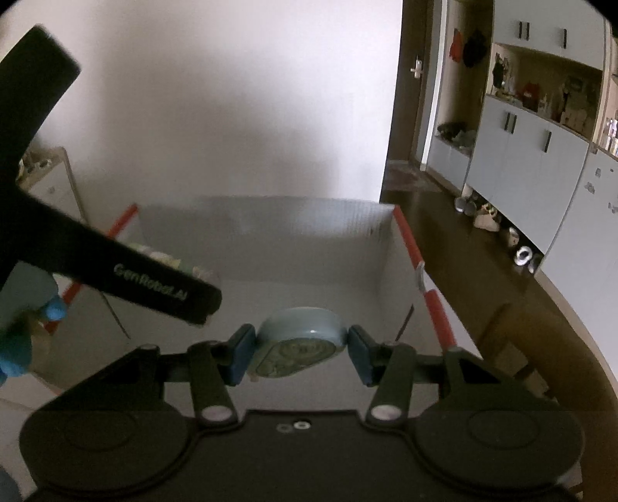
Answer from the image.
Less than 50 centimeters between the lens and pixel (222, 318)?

yes

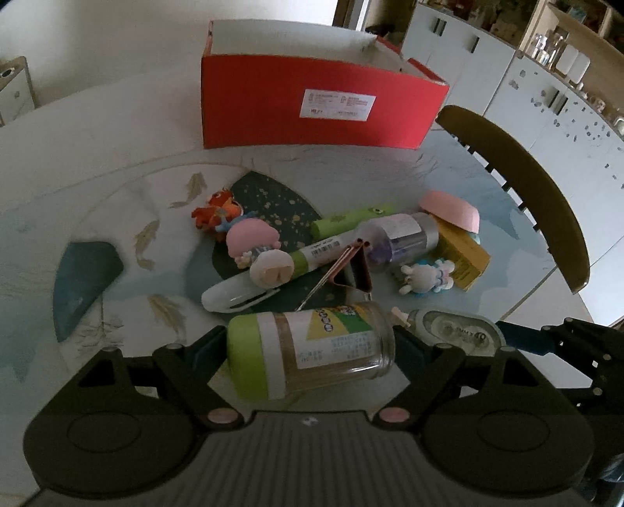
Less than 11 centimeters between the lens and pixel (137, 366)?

yes

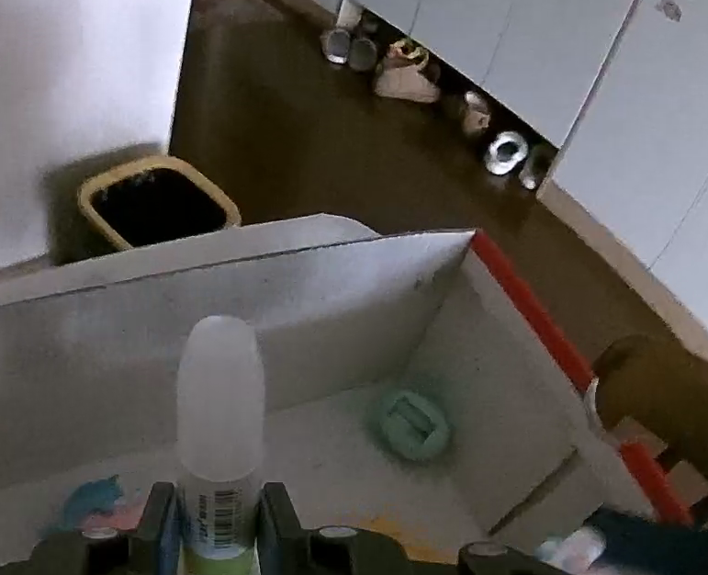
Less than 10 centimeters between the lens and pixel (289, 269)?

no

